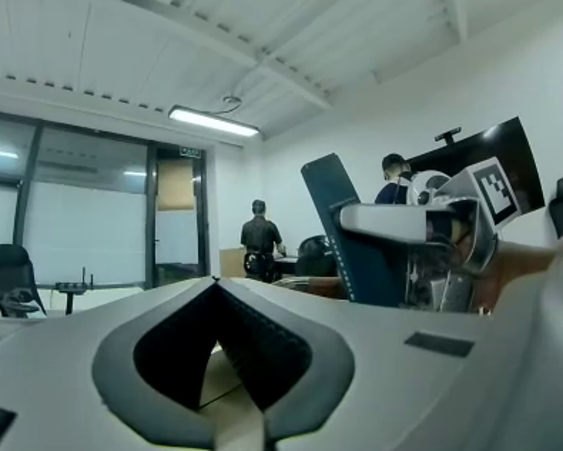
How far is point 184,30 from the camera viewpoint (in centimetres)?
115.1

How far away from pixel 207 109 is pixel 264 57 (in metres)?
1.339

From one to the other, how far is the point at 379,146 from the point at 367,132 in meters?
0.262

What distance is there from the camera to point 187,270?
3285mm

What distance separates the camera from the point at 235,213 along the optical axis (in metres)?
3.784

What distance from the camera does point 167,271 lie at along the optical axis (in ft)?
9.877

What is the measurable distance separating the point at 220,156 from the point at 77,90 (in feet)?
8.265

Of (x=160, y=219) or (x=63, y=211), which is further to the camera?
(x=160, y=219)

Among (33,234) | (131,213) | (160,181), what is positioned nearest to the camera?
(33,234)

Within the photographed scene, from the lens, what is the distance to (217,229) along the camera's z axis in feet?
11.490

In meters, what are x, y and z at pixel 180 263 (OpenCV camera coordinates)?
(-1.539, 0.654, 3.182)

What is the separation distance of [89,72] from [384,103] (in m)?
3.666

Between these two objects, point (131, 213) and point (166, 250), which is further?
point (166, 250)

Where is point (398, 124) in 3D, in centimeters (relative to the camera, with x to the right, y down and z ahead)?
(151.3, -114.3, 246.0)

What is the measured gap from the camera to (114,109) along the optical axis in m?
1.965

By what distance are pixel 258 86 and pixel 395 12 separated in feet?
5.950

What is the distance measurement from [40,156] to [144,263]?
6.794ft

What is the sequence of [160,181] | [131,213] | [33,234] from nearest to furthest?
1. [33,234]
2. [131,213]
3. [160,181]

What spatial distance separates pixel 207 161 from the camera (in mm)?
3540

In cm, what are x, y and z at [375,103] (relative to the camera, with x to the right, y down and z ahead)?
(133.1, -151.3, 257.2)

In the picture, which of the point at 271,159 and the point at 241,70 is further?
the point at 271,159

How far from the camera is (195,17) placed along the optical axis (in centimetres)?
117.6

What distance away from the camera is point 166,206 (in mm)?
2994
